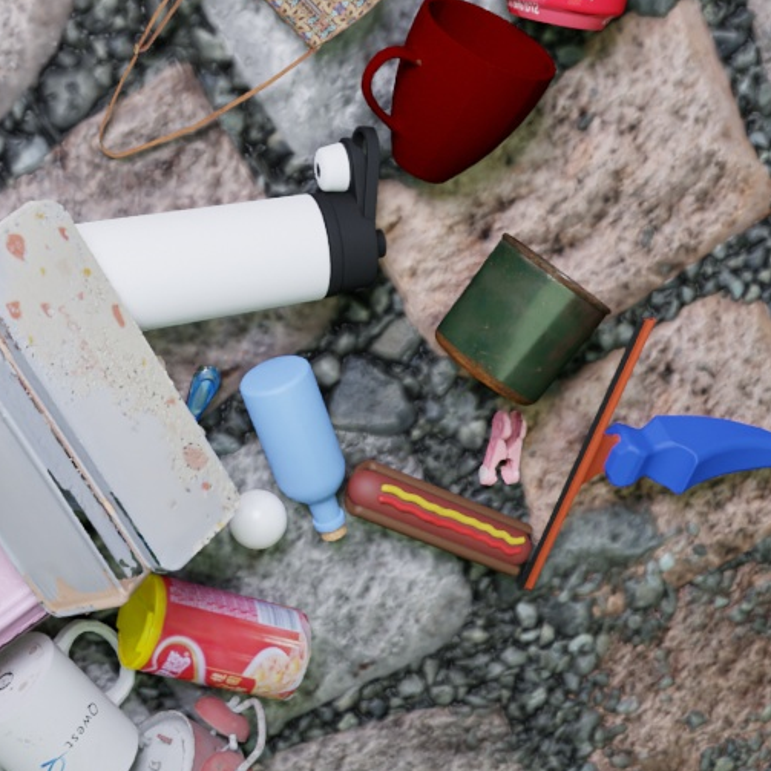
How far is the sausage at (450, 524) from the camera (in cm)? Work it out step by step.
Edge pixels: (346, 481), (529, 554)
Physical size across the line of sight ≈ 13.8 cm
Size in pixels = √((529 - 346)² + (554 - 481)²) = 197 px
Focal length ≈ 1410 px
Depth = focal length × physical size / size in pixels = 1410 × 13.8 / 197 = 98.8 cm
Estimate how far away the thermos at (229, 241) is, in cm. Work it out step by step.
Edge pixels: (93, 259), (381, 159)
Physical size across the line of sight ≈ 18.2 cm
Size in pixels = √((381 - 93)² + (259 - 159)²) = 305 px
Depth = focal length × physical size / size in pixels = 1410 × 18.2 / 305 = 84.1 cm
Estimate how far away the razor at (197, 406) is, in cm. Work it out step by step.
Edge pixels: (211, 367), (145, 553)
Physical size across the line of sight ≈ 13.0 cm
Size in pixels = √((211 - 145)² + (553 - 367)²) = 197 px
Depth = focal length × physical size / size in pixels = 1410 × 13.0 / 197 = 93.0 cm
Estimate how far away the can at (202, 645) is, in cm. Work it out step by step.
Edge pixels: (118, 614), (309, 661)
Physical size across the line of sight ≈ 13.6 cm
Size in pixels = √((309 - 118)² + (661 - 614)²) = 197 px
Depth = focal length × physical size / size in pixels = 1410 × 13.6 / 197 = 97.3 cm
